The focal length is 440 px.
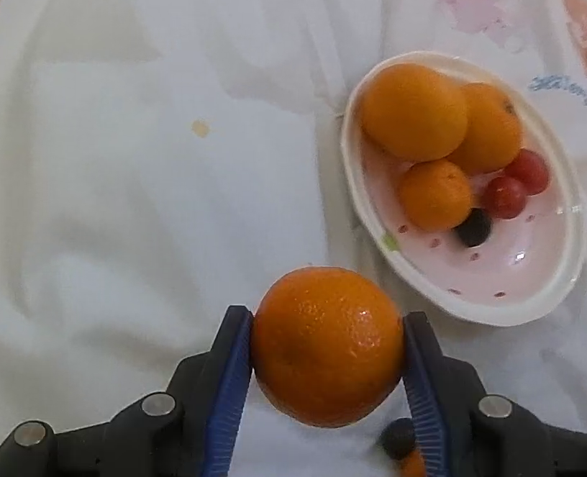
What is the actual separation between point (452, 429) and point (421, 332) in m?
0.037

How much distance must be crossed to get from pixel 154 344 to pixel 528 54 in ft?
1.241

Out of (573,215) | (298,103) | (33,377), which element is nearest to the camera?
(33,377)

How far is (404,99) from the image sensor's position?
22.2 centimetres

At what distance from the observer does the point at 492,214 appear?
27.5 cm

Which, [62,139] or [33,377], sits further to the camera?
[62,139]

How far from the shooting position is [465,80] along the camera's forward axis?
295 millimetres

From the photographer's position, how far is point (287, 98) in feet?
0.826

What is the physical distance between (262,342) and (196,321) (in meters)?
0.096

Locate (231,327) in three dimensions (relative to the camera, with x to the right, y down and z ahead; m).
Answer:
(-0.016, 0.022, 0.109)

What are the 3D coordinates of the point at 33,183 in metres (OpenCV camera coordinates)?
(-0.135, -0.026, 0.200)

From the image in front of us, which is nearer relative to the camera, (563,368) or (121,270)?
(121,270)

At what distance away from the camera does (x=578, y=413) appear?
241 mm

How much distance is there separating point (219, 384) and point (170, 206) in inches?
5.20

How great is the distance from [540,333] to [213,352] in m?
0.252

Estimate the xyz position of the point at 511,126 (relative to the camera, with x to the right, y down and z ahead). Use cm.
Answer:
(13.9, -7.1, 25.3)

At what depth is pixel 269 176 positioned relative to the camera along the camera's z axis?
0.233 meters

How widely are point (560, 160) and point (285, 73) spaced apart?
0.720ft

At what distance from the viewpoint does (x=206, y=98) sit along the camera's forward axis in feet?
0.746

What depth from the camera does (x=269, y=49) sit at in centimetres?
25.5

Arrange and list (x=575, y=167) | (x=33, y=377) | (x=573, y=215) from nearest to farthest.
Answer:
1. (x=33, y=377)
2. (x=573, y=215)
3. (x=575, y=167)

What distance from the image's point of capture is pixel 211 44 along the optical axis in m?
0.239

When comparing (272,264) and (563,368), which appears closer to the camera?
(272,264)
